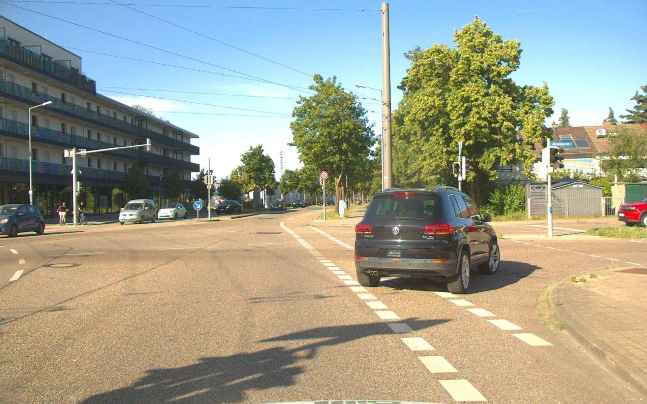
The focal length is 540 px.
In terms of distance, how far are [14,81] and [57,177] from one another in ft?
28.3

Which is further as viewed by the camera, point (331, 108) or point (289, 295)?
point (331, 108)

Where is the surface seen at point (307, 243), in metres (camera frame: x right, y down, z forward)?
(-0.70, 1.41, 18.03)

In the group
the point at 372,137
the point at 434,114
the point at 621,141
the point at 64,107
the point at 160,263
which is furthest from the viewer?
the point at 64,107

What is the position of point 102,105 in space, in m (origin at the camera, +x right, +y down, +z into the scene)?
(-26.14, -10.22, 62.77)

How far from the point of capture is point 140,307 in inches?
293

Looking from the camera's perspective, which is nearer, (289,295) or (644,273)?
(289,295)

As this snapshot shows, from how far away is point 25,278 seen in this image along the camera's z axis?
401 inches

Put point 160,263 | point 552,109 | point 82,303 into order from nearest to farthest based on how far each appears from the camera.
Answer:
point 82,303 < point 160,263 < point 552,109

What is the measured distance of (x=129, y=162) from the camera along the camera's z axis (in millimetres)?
70172

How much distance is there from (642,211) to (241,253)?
1898 centimetres

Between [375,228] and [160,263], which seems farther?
[160,263]

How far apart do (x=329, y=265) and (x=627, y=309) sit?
658cm

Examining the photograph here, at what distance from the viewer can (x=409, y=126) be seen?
33.1m

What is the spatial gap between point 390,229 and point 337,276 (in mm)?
2457

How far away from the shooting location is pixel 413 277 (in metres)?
8.92

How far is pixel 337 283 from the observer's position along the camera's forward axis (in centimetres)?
961

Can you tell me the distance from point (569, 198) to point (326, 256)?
2090 cm

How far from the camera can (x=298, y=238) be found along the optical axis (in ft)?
66.5

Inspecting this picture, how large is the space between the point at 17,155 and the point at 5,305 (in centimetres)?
4540

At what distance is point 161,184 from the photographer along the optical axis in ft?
202

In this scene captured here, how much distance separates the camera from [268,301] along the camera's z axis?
7929mm

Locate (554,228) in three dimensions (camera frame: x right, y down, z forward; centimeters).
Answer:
(987, 122, 2379)
